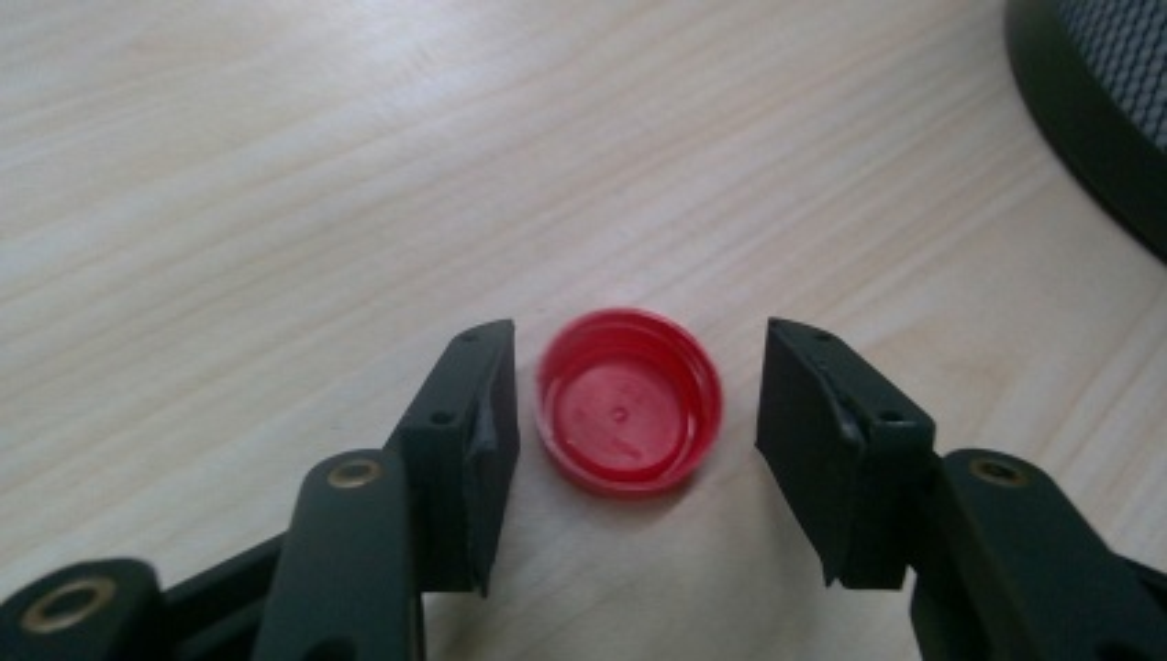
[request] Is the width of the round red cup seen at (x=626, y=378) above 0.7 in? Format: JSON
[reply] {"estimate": true}
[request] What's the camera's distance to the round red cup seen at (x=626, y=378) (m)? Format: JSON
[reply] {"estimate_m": 0.116}
